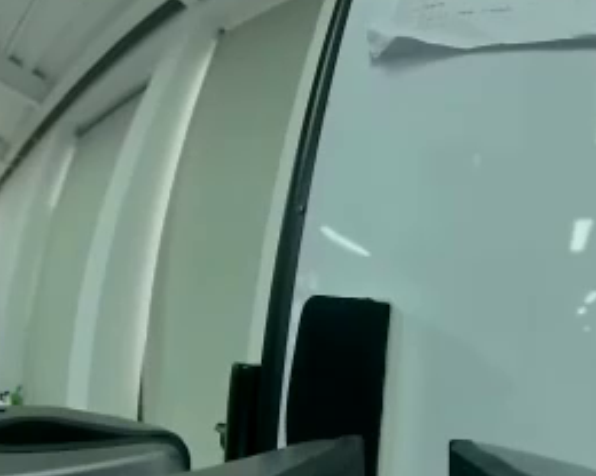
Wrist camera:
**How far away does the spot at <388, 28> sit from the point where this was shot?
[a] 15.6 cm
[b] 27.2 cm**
b

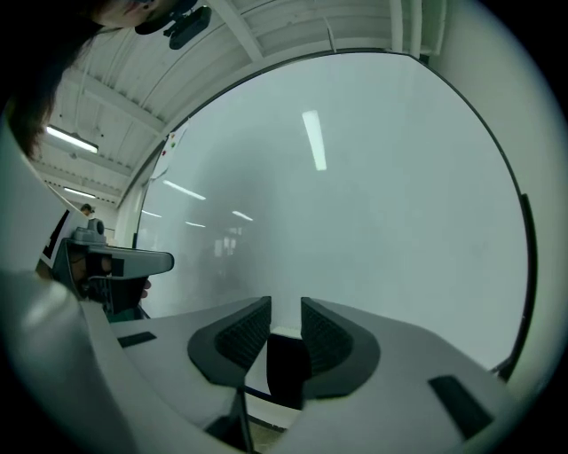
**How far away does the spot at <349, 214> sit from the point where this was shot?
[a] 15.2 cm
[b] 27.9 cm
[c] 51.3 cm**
a

